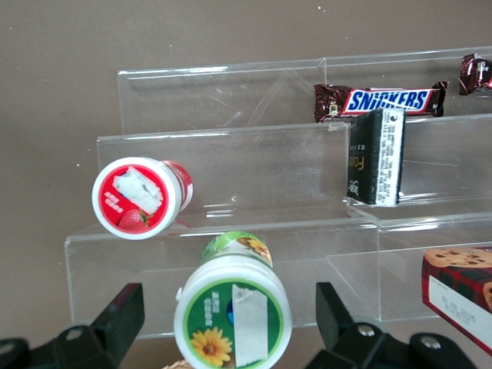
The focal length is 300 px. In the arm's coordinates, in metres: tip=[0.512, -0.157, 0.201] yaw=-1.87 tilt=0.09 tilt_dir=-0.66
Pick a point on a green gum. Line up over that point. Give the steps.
Green gum: at (232, 311)
Going straight down, the gripper lands at: (231, 286)
Error right in the image ~ 0.002 m
Error up in the image ~ -0.003 m
Image right, in the arm's axes = (cos(yaw), sin(yaw)) = (cos(-1.87), sin(-1.87)) = (-0.295, -0.956)
Image up, in the arm's axes = (-sin(yaw), cos(yaw)) = (0.956, -0.295)
Move = error right * image right + error up * image up = 0.002 * (-0.295, -0.956) + (-0.003) * (0.956, -0.295) = (-0.003, -0.001) m
Target = tip + move = (0.512, -0.157) + (-0.003, -0.001) = (0.509, -0.158) m
Length of the move = sqrt((-0.003)**2 + (-0.001)**2) = 0.003 m
Lined up to begin with (within 0.02 m)? 0.003 < 0.02, so yes
